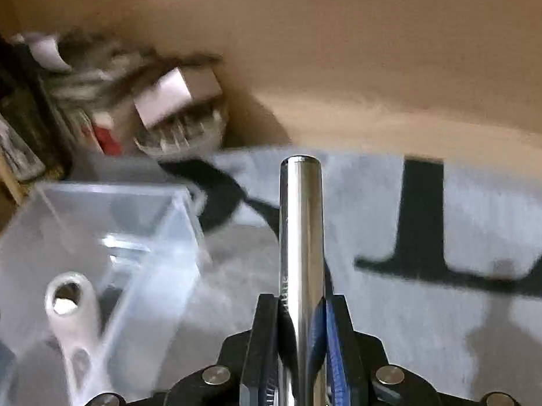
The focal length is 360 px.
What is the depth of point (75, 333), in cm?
20.8
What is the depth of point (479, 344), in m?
0.22
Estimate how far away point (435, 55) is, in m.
0.31
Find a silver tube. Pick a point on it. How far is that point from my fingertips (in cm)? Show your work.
Where the fingertips would meet: pixel (300, 319), depth ≈ 12.9 cm
Silver tube: pixel (301, 337), depth ≈ 10.7 cm
Ahead = object depth − fingertip depth = 10.7 − 12.9 = -2.2 cm
Right of the fingertips ≈ 0.0 cm
Down from the fingertips ≈ 0.0 cm
Straight-line distance = √(ahead² + right² + down²) = √((-2.2)² + 0.0² + 0.0²) = 2.2 cm
